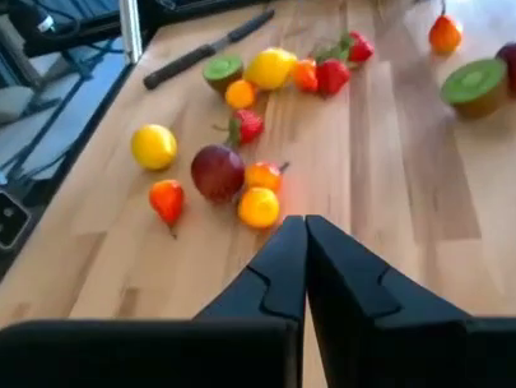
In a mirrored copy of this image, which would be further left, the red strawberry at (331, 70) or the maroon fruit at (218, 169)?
The red strawberry.

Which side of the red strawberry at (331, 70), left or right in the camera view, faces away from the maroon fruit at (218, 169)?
Right.

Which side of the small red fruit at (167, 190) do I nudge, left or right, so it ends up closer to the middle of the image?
Left.

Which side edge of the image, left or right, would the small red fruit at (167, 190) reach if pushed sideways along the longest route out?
Right.

